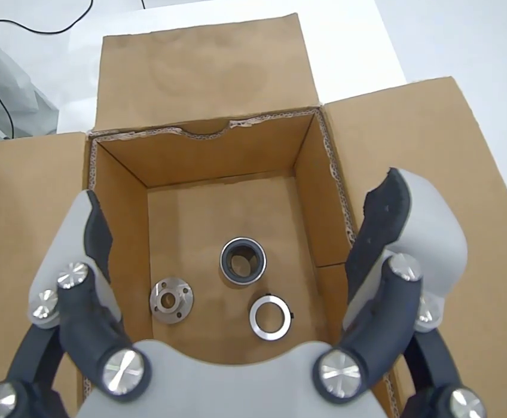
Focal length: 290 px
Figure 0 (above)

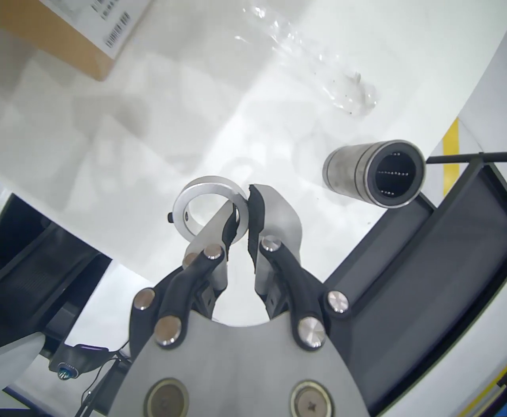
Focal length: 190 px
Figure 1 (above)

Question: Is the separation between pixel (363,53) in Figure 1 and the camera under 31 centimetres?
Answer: yes

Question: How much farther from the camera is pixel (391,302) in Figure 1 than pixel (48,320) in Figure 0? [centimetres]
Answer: 39.0 centimetres

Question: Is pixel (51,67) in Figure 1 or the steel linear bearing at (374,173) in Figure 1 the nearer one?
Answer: the steel linear bearing at (374,173) in Figure 1

